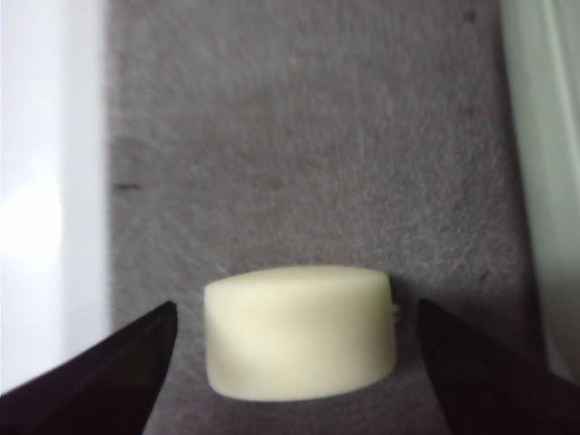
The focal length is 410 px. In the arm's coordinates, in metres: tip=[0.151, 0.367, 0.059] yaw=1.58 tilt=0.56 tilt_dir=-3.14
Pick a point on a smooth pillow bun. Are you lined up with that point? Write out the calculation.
Smooth pillow bun: pixel (298, 331)
Where the gripper would land: (300, 314)
Offset right in the image ~ -0.001 m
Offset up in the image ~ -0.005 m
Image right, in the arm's axes = (cos(yaw), sin(yaw)) = (cos(1.58), sin(1.58)) = (-0.009, 1.000)
Image up, in the arm's axes = (-sin(yaw), cos(yaw)) = (-1.000, -0.009)
Move = offset right * image right + offset up * image up = -0.001 * (-0.009, 1.000) + (-0.005) * (-1.000, -0.009) = (0.005, -0.001) m
Target = tip + move = (0.151, 0.367) + (0.005, -0.001) = (0.156, 0.366) m
Length of the move = sqrt(0.005**2 + (-0.001)**2) = 0.005 m
Lined up (within 0.02 m)? 0.005 < 0.02, so yes
